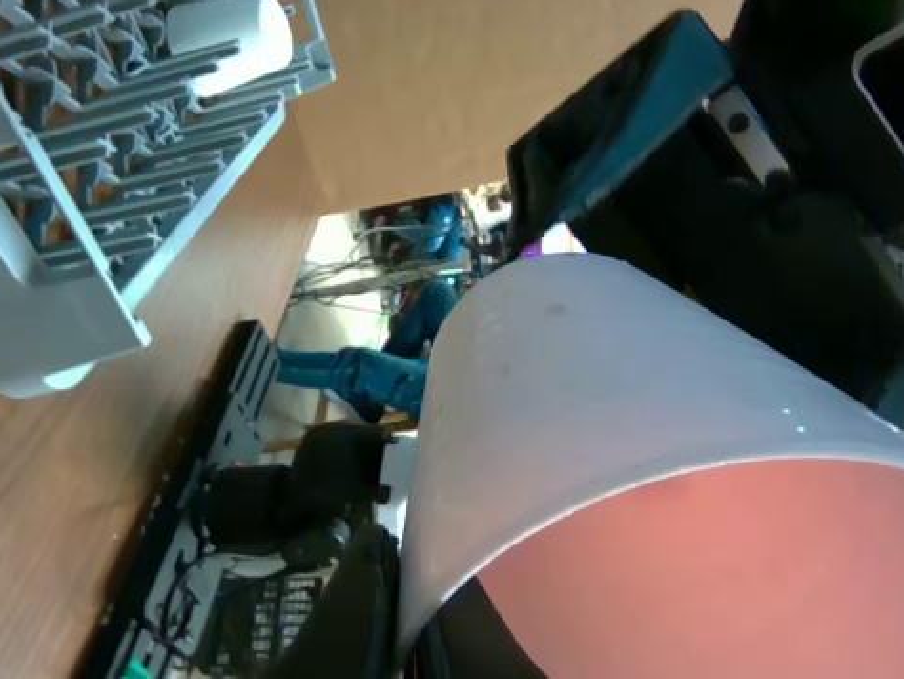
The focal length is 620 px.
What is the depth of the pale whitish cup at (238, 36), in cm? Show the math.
Physical size ~ 8.4 cm
Edge pixels: (189, 53), (287, 20)
Size in the image = sqrt((287 - 189)**2 + (53 - 20)**2) = 103 px
Distance = focal length * physical size / size in the image = 620 * 8.4 / 103 = 50.6 cm
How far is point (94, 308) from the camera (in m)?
0.296
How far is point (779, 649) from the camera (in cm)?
10.1
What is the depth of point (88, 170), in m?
0.412
